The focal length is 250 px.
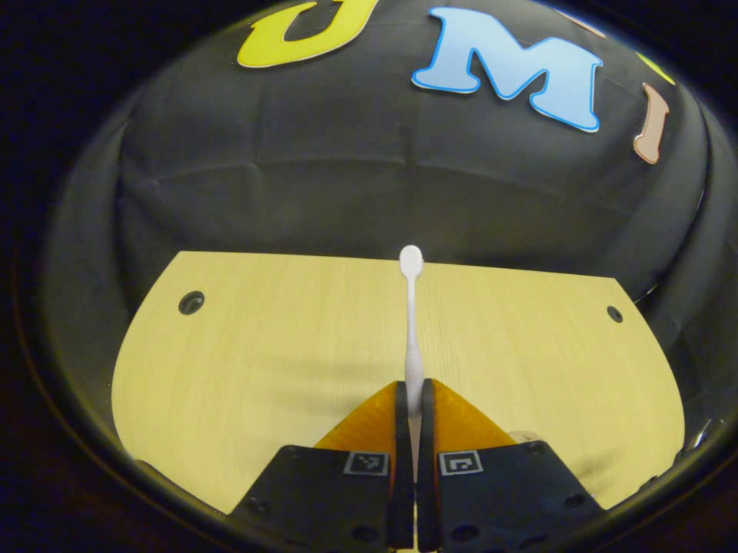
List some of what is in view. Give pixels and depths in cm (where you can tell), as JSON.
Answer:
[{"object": "white toothbrush", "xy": [411, 322]}, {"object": "black cloth wall", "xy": [406, 177], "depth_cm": 41.0}, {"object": "wooden table", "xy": [260, 346], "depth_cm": 30.3}]

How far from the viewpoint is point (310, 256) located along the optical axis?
1.494 feet

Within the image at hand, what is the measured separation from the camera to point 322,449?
2.63 inches

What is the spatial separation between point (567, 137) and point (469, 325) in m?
0.471

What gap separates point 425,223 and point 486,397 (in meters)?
0.373

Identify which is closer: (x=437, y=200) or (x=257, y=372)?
(x=257, y=372)

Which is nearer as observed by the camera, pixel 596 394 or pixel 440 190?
pixel 596 394

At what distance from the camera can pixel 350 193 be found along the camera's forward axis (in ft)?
1.452

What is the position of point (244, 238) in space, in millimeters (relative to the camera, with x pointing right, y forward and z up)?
(-299, 522, 101)

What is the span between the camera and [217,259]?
1.457ft

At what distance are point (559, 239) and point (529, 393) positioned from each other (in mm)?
434

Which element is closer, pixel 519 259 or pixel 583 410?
pixel 583 410

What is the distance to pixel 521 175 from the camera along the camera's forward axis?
1.209ft

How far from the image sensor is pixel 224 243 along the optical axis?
0.533 m

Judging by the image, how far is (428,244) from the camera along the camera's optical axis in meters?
0.502

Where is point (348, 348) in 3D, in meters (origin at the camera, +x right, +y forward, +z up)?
(-0.029, 0.307, -0.106)

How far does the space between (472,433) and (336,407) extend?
0.210m

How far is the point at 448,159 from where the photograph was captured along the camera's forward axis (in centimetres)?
36.9
